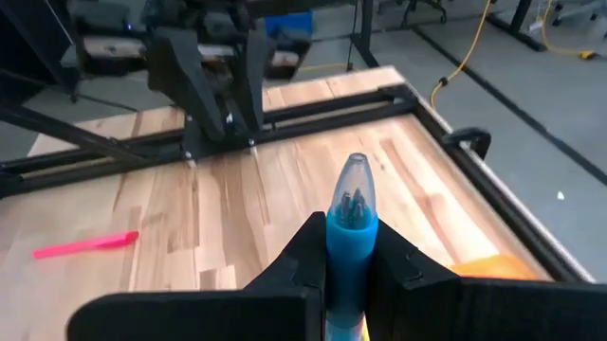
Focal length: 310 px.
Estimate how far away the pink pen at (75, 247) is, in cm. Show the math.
Physical span ≈ 13.8 cm
Endpoints: (34, 256), (138, 236)
Apparent span = √((138 − 34)² + (256 − 236)²) = 106 px
Depth = focal length × physical span ÷ apparent span = 310 × 13.8 ÷ 106 = 40.4 cm
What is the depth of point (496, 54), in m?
2.44
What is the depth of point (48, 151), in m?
0.55
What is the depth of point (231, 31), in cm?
25.0
